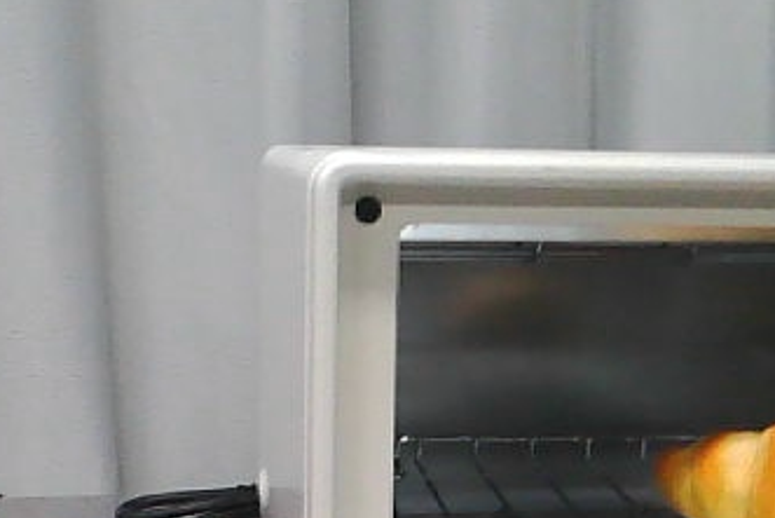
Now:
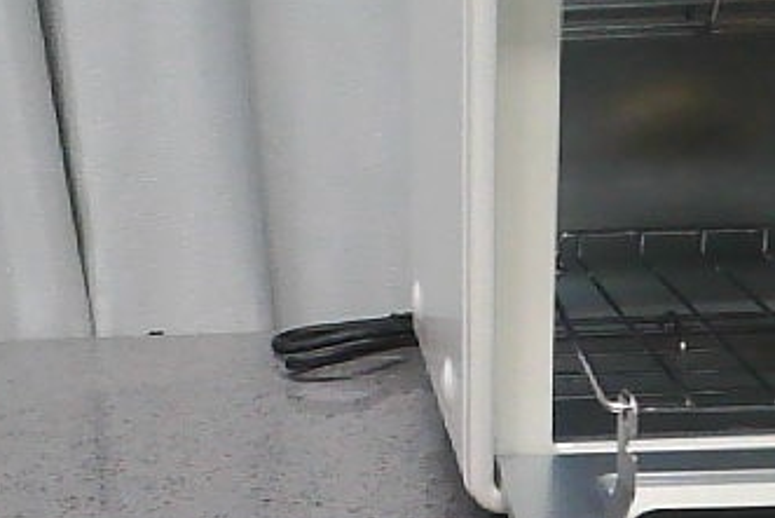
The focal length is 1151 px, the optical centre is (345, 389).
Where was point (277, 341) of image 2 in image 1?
[121, 510]
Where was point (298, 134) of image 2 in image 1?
[150, 300]
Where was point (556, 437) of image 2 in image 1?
out of view
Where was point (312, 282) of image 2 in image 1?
[160, 443]
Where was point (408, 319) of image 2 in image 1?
[254, 493]
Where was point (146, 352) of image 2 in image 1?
out of view
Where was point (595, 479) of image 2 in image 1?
out of view
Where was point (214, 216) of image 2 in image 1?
[61, 379]
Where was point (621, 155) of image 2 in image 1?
[459, 345]
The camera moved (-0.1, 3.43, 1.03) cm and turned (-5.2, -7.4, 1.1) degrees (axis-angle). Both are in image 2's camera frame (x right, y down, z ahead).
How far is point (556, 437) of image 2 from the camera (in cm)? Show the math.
In image 1: out of view, so can't triangulate
Depth ≈ 36.0 cm
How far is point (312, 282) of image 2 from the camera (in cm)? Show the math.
In image 1: (160, 443)
Lens distortion: small
Corrected for the turn = (160, 443) rotated by (5.2, 7.4, -1.1) degrees = (310, 340)
Parallax in y = 340 − 282 = 58 px
Pixels from centre = 340 − 389 = -49 px
Depth = (focal length × move down − pixels from centre × move ahead) / parallax = (1151 × 3.43 − (-49) × 1.03) / 58 = (3947.93 − (-50.47)) / 58 = 3998.4 / 58 = 68.9 cm
